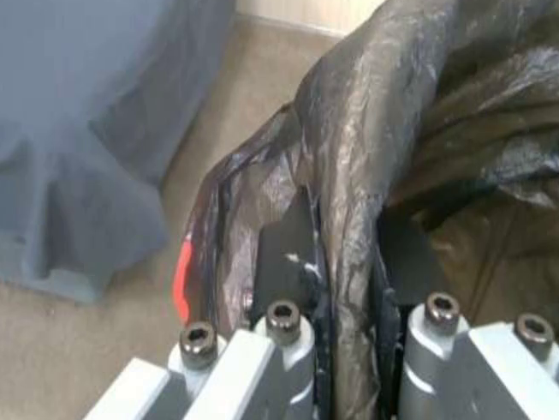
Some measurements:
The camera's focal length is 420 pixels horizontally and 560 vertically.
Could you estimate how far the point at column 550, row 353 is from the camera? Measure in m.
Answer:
0.089m
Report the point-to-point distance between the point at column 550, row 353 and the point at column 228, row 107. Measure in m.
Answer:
0.896m
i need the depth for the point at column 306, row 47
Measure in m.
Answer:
1.114m
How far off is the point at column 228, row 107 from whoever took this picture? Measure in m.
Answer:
0.947m
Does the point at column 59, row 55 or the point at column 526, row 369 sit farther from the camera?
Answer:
The point at column 59, row 55
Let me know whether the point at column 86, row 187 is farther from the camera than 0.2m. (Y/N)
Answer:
Y
